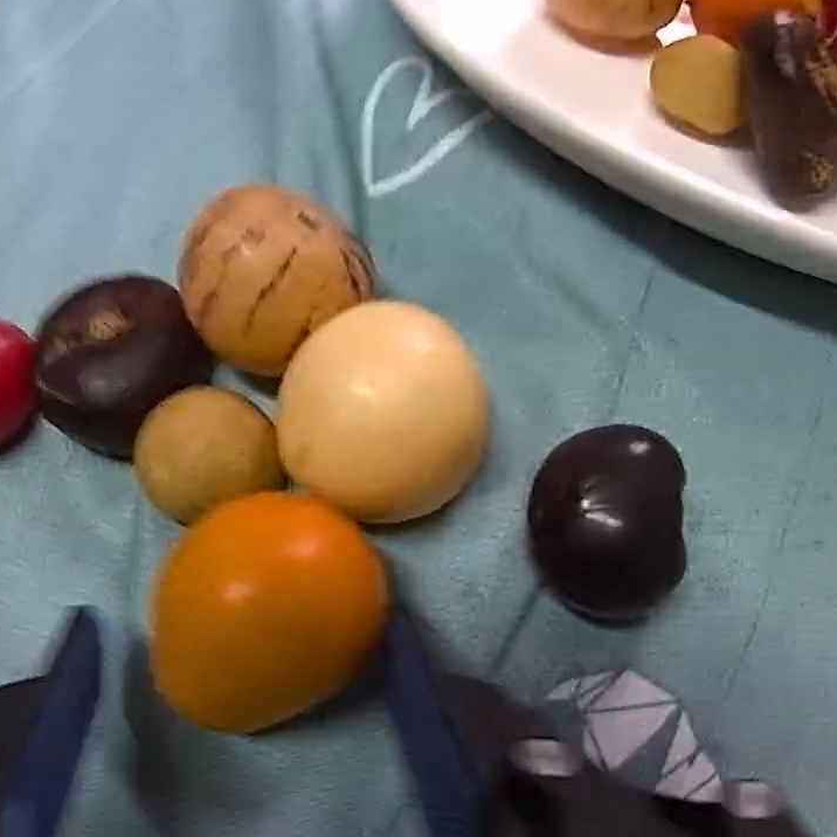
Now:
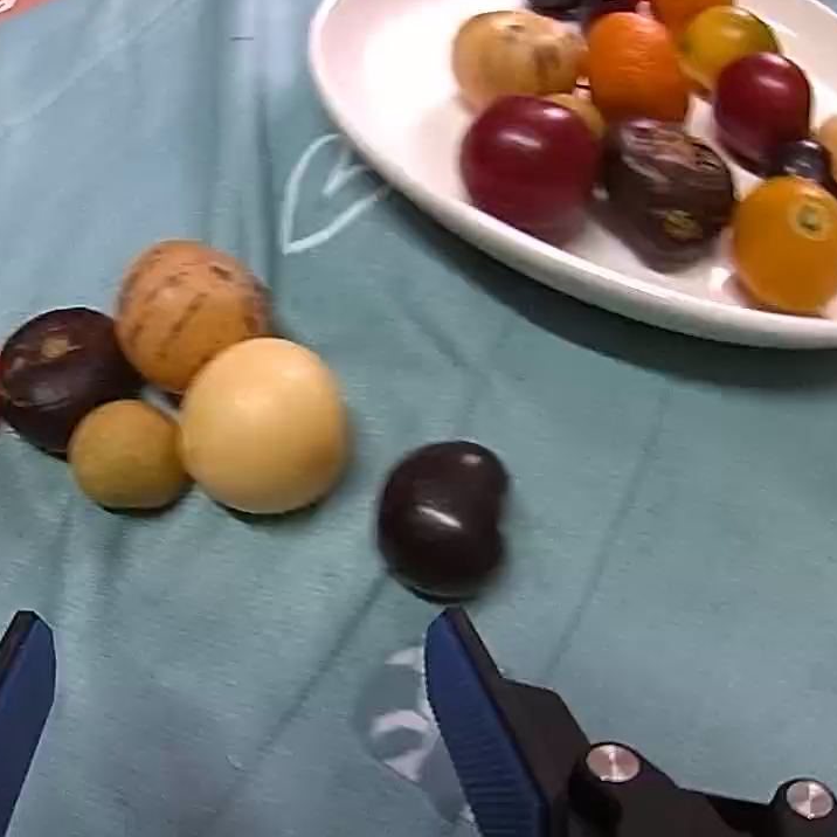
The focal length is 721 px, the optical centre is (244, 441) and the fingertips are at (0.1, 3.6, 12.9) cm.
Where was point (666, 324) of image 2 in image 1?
[824, 273]
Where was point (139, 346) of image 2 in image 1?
[215, 317]
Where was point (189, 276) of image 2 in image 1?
[272, 227]
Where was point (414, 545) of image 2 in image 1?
[580, 556]
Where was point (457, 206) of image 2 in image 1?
[587, 131]
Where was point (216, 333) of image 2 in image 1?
[314, 297]
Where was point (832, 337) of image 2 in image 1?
out of view
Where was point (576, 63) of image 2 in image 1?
out of view
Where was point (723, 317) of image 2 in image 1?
out of view
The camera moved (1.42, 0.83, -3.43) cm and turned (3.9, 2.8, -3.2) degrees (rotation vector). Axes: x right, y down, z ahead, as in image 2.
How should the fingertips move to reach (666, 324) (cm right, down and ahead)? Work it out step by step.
Match in image 1: (824, 273)
Lens distortion: too large to triangulate
Depth by eye ≈ 14.8 cm
Right of the camera ≈ 10.0 cm
Down from the camera ≈ -2.8 cm
From the fingertips = (right, down, depth) - fingertips = (10.0, -2.8, 14.8) - (0.1, 3.6, 12.9) = (9.9, -6.4, 1.9) cm
Between the fingers? no
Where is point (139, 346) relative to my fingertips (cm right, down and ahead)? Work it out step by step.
Match in image 1: (215, 317)
Lens distortion: small
With the camera's turn undone = (215, 317) rotated by (-3.9, -2.8, 3.2) degrees = (186, 364)
Shift in x = 186 - 139 = 47 px
Pixels from centre = 186 - 244 = -58 px
Depth = (focal length · move right - pixels from centre · move ahead) / shift = (721 · 1.42 - (-58) · (-3.43)) / 47 = (1023.82 - 198.94) / 47 = 824.88 / 47 = 17.6 cm
Right of the camera = (x - centre x) · depth / focal length = (139 - 244) · 17.6 / 721 = -2.6 cm
Down from the camera = (y - centre y) · depth / focal length = (346 - 441) · 17.6 / 721 = -2.3 cm
From the fingertips = (right, down, depth) - fingertips = (-2.6, -2.3, 17.6) - (0.1, 3.6, 12.9) = (-2.7, -5.9, 4.7) cm
Between the fingers? no
